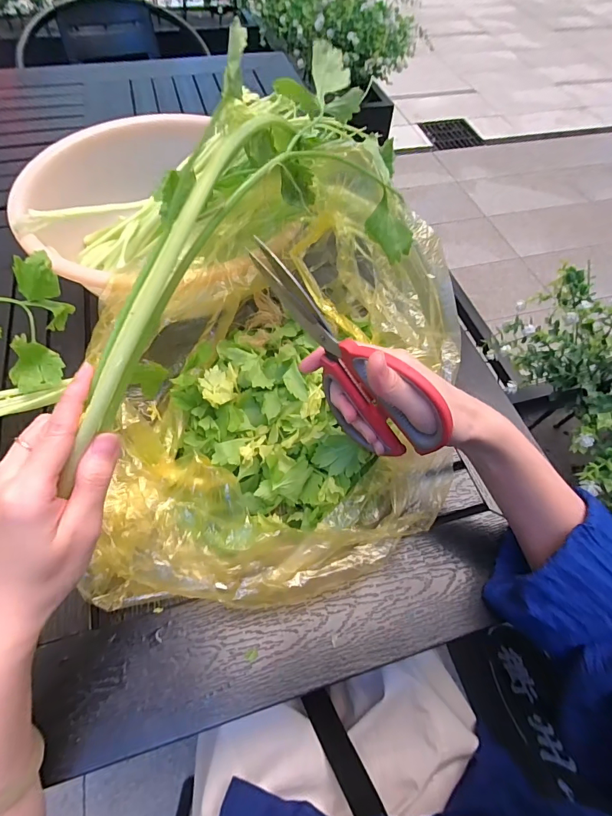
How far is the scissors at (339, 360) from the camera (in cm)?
29.0
